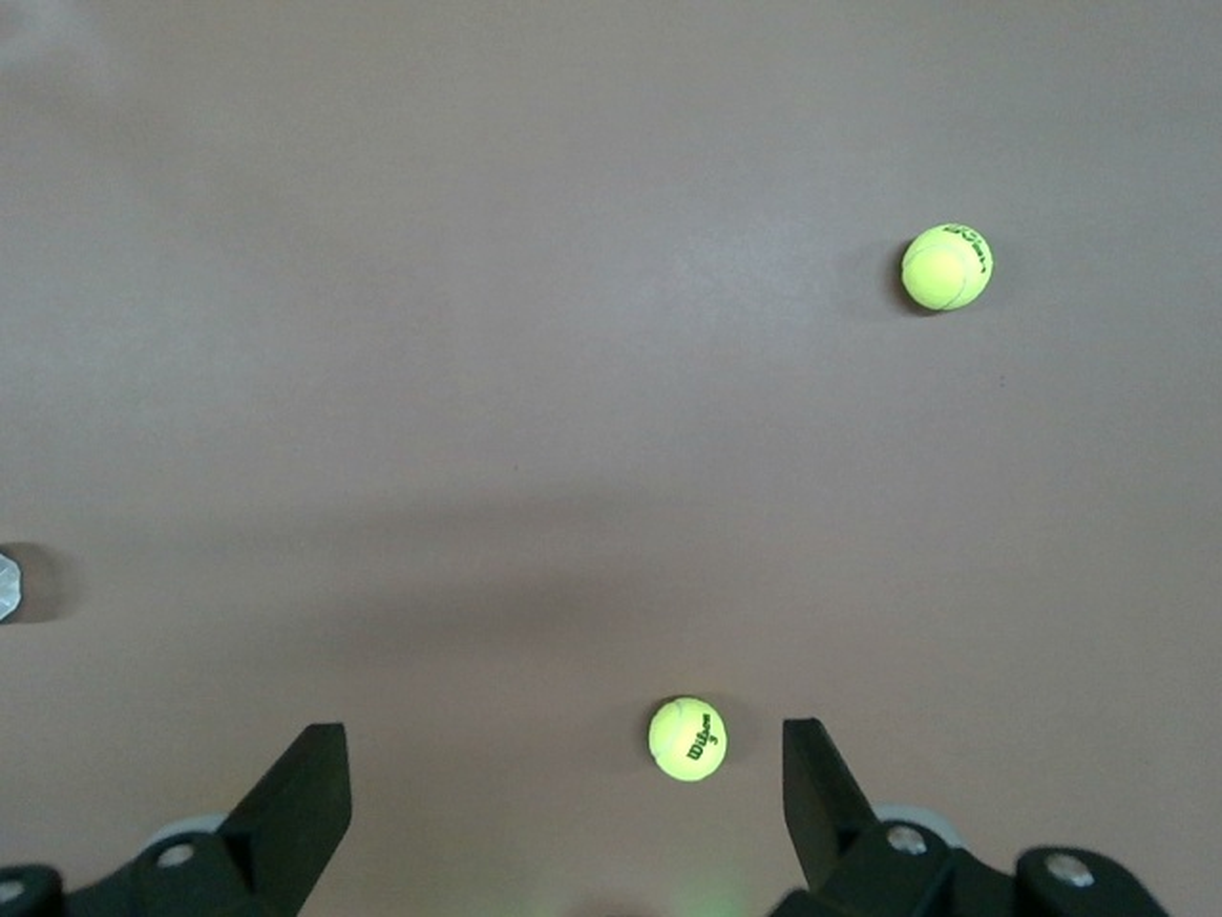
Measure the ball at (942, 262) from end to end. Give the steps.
True span ≈ 6.6 cm
Edges: (917, 237), (976, 297)
Span in the image = √((976 - 917)² + (297 - 237)²) = 84 px
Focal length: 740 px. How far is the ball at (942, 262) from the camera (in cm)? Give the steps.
Distance = focal length · true span / span in the image = 740 · 6.6 / 84 = 58.1 cm
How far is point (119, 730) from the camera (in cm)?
70.3
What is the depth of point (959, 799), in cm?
68.6
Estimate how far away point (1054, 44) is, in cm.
60.0
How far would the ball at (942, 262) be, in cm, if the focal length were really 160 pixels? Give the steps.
Distance = focal length · true span / span in the image = 160 · 6.6 / 84 = 12.6 cm
